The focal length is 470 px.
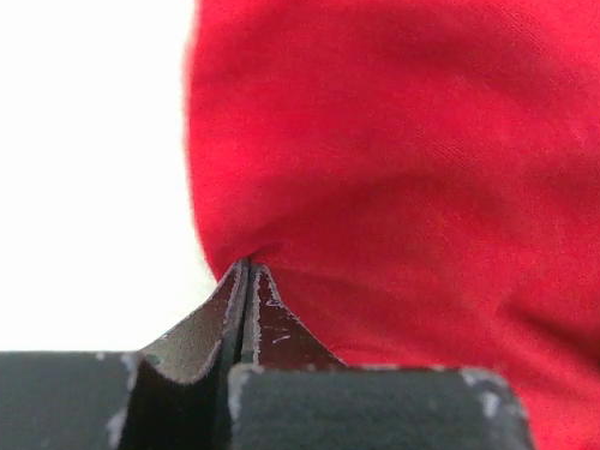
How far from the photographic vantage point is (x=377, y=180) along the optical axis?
0.15 metres

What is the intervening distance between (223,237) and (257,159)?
0.03 metres

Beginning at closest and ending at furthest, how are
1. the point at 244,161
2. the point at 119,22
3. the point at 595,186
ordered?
1. the point at 119,22
2. the point at 244,161
3. the point at 595,186

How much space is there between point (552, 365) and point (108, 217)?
0.17 m

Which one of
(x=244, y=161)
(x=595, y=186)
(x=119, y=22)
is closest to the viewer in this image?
(x=119, y=22)

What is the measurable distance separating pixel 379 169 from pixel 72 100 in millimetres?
92

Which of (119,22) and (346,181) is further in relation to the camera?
(346,181)

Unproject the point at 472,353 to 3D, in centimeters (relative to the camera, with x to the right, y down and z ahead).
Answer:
(6.2, 4.6, 17.4)

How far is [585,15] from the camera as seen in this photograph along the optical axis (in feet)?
0.47

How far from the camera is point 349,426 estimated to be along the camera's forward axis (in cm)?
3.1

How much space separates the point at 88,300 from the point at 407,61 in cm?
12.3

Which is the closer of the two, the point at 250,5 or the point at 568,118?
the point at 250,5

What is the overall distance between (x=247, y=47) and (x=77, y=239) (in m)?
0.08

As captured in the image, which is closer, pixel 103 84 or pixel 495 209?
pixel 103 84

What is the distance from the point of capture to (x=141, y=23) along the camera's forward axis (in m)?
0.12

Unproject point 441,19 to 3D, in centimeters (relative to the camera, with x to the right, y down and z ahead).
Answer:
(4.0, -5.9, 13.6)

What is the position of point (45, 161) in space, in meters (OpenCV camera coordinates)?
(-0.072, -0.018, 0.127)

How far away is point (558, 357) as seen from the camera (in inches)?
7.06

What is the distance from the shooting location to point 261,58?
0.439 feet

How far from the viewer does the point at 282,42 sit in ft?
0.44

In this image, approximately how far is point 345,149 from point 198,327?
76 millimetres

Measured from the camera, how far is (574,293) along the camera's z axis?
0.17 meters

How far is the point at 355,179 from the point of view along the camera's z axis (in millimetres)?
148
